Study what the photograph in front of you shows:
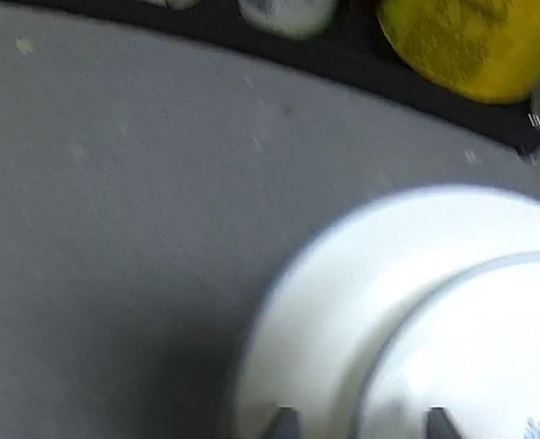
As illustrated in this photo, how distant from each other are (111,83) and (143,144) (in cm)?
4.4

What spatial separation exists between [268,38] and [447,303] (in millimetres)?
173

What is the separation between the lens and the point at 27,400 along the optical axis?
19.7 centimetres

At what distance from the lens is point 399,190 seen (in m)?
0.259

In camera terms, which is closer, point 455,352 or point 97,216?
point 455,352

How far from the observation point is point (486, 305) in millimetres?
173

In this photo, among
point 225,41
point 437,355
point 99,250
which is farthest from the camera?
point 225,41

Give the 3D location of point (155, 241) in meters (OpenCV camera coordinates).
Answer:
(-0.050, 0.009, 0.234)

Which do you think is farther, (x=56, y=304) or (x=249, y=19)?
(x=249, y=19)

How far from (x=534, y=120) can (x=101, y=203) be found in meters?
0.220

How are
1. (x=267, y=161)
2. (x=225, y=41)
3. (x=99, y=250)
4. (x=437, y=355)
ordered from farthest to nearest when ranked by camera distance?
(x=225, y=41), (x=267, y=161), (x=99, y=250), (x=437, y=355)

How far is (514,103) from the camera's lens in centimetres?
26.4

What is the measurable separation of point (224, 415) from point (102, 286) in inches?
2.92

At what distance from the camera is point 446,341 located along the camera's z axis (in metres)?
0.169

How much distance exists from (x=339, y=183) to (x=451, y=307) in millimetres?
101

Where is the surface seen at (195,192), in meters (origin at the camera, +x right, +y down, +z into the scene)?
(-0.034, -0.012, 0.246)

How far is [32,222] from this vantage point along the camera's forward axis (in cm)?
23.2

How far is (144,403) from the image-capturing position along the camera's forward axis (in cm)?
20.2

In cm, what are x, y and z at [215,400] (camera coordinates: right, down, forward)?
(-2.3, 7.0, 20.6)

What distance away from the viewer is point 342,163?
0.262m

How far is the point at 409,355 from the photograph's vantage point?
16.5cm

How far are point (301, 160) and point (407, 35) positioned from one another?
8.2 centimetres

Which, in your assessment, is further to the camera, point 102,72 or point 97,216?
point 102,72
